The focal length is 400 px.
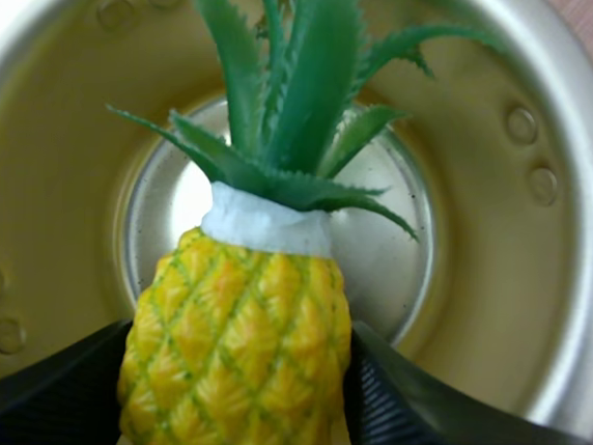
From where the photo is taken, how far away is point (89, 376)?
8.9 centimetres

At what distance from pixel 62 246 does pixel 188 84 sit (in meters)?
0.069

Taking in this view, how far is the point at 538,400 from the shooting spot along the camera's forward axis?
0.082 m

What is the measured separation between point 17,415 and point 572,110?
0.399 ft

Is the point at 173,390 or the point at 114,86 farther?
the point at 114,86

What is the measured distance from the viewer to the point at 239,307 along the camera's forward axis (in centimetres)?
8.1

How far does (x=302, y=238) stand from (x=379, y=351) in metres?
0.032

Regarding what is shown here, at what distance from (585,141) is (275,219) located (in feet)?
0.217

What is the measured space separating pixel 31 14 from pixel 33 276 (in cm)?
7.2

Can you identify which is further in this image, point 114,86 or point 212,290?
point 114,86

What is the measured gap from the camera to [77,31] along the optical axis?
10.3cm

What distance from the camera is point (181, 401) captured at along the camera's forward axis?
0.077 metres

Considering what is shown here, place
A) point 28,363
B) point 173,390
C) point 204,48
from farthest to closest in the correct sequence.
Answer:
point 204,48 > point 28,363 > point 173,390

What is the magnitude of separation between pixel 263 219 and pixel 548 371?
0.067 metres

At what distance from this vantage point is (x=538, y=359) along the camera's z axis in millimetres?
87

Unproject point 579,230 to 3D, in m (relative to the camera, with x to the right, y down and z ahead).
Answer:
(0.058, 0.002, 0.083)

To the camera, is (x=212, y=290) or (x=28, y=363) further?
(x=28, y=363)

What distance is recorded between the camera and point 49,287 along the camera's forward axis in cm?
12.2

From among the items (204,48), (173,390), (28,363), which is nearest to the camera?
(173,390)

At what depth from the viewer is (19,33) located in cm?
9.3

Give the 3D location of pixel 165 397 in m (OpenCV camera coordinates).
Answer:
(-0.026, 0.035, 0.078)

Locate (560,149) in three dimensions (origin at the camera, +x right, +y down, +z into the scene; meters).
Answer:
(0.057, -0.016, 0.088)

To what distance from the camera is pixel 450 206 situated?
135 millimetres
